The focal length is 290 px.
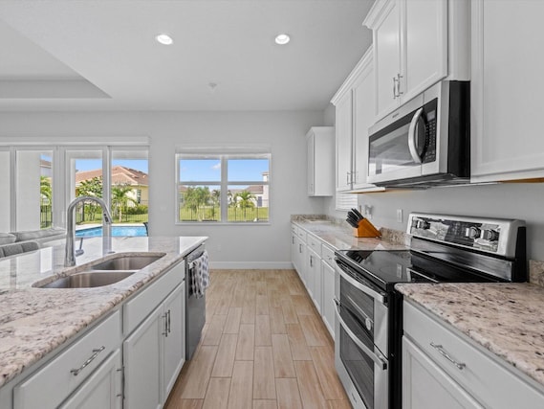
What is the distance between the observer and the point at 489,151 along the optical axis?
1.21 metres

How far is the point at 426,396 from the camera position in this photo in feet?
3.51

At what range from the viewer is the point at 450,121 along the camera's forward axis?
1.33 m

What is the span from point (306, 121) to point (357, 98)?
2.68 m

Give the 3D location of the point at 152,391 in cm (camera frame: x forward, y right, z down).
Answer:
(145, -60, 93)

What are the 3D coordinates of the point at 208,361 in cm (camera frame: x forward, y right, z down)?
(227, -49, 122)

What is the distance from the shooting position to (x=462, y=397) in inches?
35.0

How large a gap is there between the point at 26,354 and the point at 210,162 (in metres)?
4.92

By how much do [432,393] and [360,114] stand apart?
2155 millimetres

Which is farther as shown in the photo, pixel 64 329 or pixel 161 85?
pixel 161 85

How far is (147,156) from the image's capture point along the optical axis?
5.28 m

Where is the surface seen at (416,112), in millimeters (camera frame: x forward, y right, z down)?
(1525, 727, -464)

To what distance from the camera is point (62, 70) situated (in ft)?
13.4

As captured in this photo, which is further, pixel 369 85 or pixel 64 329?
pixel 369 85

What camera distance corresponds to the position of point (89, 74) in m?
3.70

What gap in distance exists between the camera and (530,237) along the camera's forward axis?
4.39 ft

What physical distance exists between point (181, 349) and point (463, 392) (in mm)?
1677

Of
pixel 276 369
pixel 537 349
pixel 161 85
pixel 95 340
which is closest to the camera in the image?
pixel 537 349

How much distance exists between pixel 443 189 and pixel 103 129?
5.39m

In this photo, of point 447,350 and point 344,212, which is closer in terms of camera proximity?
point 447,350

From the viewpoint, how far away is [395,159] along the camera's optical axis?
184 cm

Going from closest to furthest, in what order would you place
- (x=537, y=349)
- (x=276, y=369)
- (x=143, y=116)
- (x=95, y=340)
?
(x=537, y=349) < (x=95, y=340) < (x=276, y=369) < (x=143, y=116)

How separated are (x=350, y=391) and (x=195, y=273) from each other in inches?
50.6
